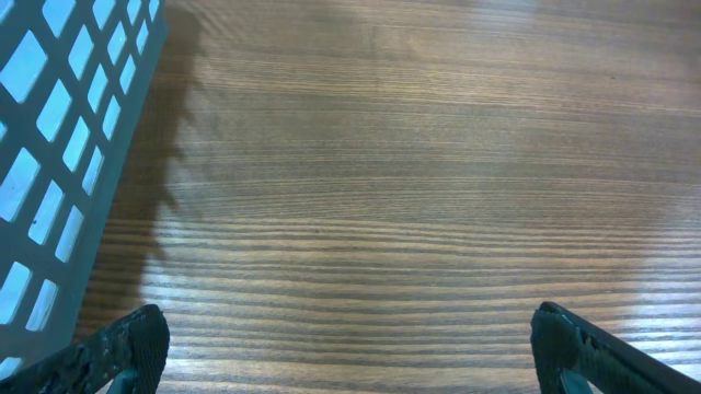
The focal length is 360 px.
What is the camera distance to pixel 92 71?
17.8 cm

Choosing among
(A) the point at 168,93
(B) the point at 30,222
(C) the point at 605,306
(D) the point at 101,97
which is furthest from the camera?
(A) the point at 168,93

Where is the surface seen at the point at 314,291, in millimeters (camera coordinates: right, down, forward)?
(-23, 58, 221)

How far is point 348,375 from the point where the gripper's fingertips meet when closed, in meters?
0.124

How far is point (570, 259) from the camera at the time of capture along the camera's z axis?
25.6cm

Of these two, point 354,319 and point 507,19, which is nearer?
point 354,319

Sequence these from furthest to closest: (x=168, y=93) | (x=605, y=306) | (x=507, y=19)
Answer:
1. (x=507, y=19)
2. (x=168, y=93)
3. (x=605, y=306)

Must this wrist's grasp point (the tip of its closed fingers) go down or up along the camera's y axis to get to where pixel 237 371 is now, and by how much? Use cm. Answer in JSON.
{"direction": "down", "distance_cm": 6.1}

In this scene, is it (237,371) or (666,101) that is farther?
(666,101)

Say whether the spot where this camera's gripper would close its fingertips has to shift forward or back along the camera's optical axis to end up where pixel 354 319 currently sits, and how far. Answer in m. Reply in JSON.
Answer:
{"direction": "forward", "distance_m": 0.120}

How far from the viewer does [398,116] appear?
30.3 centimetres

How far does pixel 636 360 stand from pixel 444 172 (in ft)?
0.729

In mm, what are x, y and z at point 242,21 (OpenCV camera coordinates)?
(-105, -169, 338)

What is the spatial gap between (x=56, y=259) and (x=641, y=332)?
1.131ft

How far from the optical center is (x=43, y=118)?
0.144m

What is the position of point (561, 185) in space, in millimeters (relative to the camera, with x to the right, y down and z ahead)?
(171, -10, 289)

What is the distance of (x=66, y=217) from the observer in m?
0.169

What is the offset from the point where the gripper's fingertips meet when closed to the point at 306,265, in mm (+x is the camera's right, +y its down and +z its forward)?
(-29, 10, 133)

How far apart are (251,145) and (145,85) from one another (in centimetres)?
9.2

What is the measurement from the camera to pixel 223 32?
1.072 ft

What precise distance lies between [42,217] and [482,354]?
0.782ft

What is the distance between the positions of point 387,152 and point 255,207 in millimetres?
110

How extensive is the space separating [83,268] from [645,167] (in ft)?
1.411

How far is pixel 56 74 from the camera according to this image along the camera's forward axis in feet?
0.492

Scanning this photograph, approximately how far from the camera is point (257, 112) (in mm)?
285

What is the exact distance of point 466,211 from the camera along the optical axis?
0.869 ft

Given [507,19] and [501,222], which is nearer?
[501,222]
